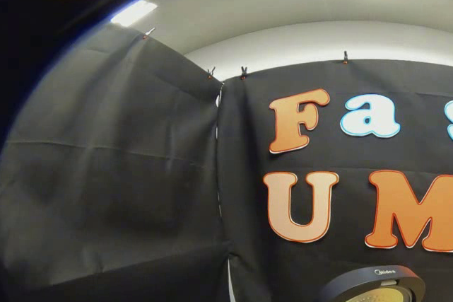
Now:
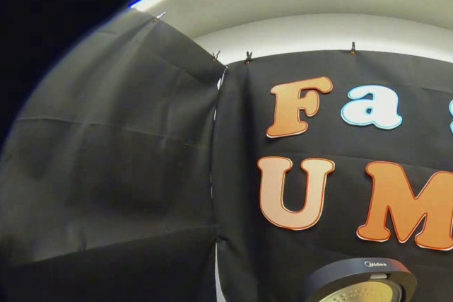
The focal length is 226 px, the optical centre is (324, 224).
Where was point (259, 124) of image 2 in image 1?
[261, 141]
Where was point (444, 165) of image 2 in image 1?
[444, 168]
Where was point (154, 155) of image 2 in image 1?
[161, 176]
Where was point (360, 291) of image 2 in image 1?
[372, 297]
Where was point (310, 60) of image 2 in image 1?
[305, 72]
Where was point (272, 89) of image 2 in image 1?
[271, 104]
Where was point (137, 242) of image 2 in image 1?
[152, 262]
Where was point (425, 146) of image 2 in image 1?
[424, 152]
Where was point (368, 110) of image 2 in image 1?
[366, 120]
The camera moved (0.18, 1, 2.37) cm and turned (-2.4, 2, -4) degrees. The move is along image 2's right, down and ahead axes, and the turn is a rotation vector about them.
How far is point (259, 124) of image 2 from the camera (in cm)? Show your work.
Same point in image 1: (261, 141)
Lens distortion: too large to triangulate
Estimated depth: about 83.4 cm
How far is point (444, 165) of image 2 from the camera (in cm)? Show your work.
Same point in image 1: (444, 168)
Lens distortion: too large to triangulate
Estimated depth: about 70.3 cm
